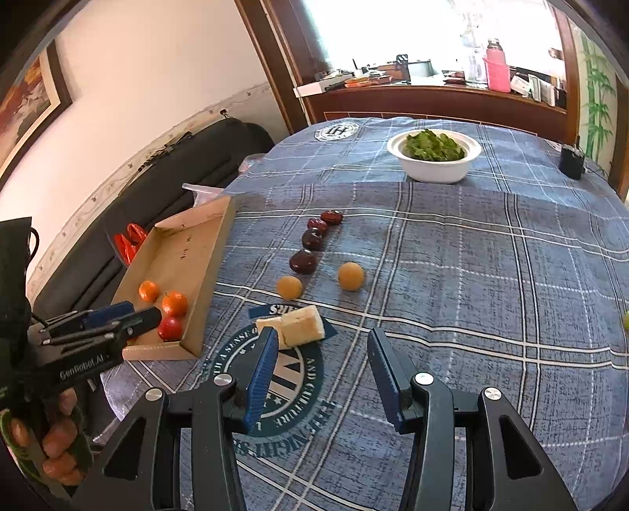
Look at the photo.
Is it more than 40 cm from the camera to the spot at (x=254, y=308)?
No
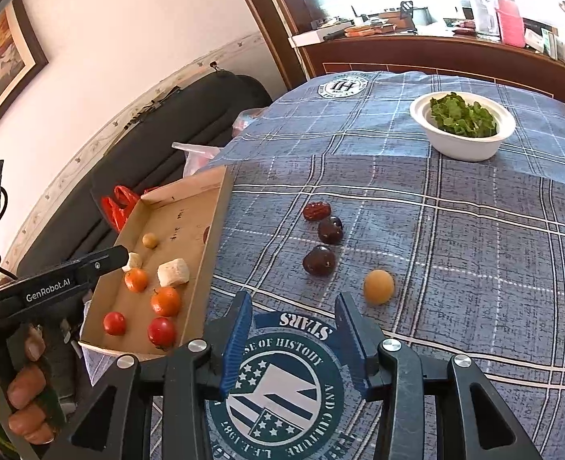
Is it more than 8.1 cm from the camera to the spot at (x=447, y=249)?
Yes
